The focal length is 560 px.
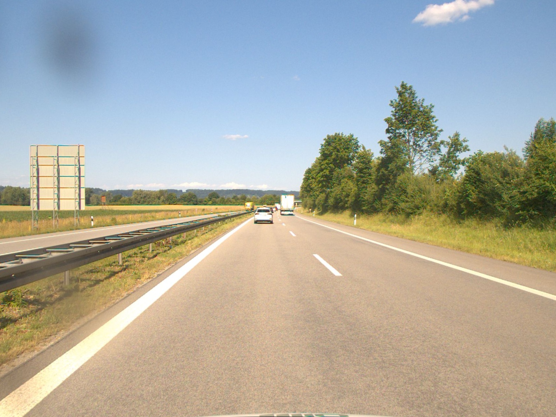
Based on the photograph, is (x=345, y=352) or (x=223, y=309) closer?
(x=345, y=352)

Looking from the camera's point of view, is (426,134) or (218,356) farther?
(426,134)

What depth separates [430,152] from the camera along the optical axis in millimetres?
54815

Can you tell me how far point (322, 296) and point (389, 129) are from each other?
45597mm

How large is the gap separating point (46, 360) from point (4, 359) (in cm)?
39

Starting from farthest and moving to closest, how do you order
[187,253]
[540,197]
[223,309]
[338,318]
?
[540,197] → [187,253] → [223,309] → [338,318]

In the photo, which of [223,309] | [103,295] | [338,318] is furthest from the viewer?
[103,295]

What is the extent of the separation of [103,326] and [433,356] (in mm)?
4059

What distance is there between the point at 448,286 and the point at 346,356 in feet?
20.1

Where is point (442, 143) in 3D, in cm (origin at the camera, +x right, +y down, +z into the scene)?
(1512, -565, 5148)

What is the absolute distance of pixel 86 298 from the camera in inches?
355

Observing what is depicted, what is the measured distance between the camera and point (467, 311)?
874 centimetres

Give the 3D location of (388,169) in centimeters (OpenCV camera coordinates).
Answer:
(1120, -373, 5693)

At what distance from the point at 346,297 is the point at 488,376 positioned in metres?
4.55

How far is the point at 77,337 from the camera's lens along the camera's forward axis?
21.4 feet

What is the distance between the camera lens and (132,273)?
41.1 ft

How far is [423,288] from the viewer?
11012mm

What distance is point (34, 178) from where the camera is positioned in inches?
2045

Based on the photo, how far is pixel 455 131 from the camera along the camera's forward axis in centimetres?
5033

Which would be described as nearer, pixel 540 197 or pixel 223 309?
pixel 223 309

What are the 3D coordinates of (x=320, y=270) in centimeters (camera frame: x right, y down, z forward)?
(104, 146, 1386)

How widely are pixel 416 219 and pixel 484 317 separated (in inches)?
1429

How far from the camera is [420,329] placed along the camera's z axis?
725 cm
